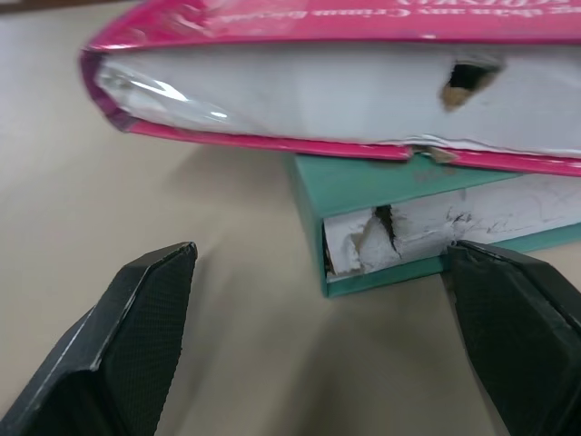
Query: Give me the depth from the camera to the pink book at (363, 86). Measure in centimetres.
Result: ~7.9 centimetres
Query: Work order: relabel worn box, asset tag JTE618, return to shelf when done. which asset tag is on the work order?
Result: The asset tag on the work order is JTE618.
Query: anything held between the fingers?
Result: nothing held
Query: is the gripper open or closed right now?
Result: The gripper is open, with its two fingers spread well apart.
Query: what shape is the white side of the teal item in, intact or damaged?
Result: It's damaged, with a dark tear and wrinkles in the white surface.
